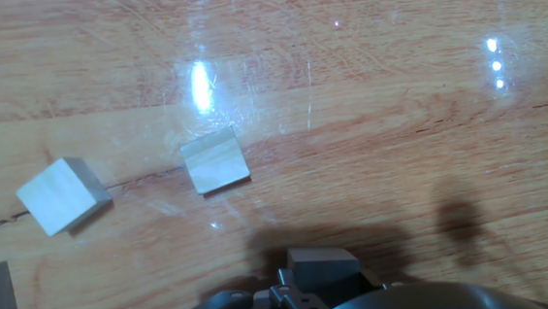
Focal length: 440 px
> width of the block at (65,193), in cm? Leave out the unit.
3.7
> Say the depth of the block at (65,193). Give it in cm. Leave out the unit.
22.7
